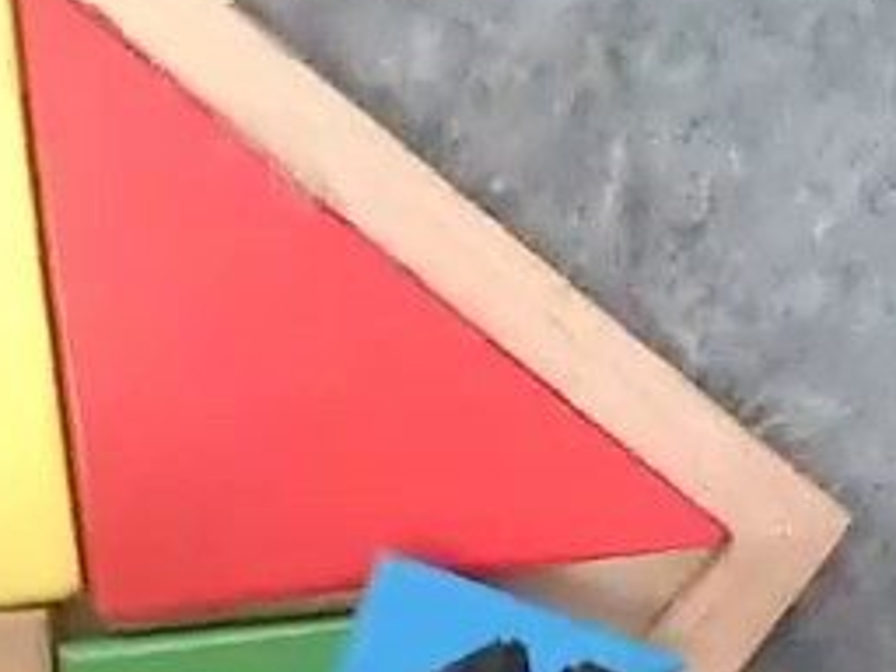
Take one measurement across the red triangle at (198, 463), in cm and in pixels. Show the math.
Physical size ≈ 4.8 cm
Opposite edges: (92, 592), (377, 246)
Size in pixels = √((377 - 92)² + (592 - 246)²) = 448 px
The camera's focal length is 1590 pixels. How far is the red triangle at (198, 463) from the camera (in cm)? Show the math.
Depth = focal length · physical size / size in pixels = 1590 · 4.8 / 448 = 17.0 cm
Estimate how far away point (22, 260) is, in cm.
17.1
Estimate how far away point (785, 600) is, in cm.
18.3
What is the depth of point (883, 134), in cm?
19.4
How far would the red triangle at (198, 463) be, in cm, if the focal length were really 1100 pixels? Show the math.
Depth = focal length · physical size / size in pixels = 1100 · 4.8 / 448 = 11.8 cm
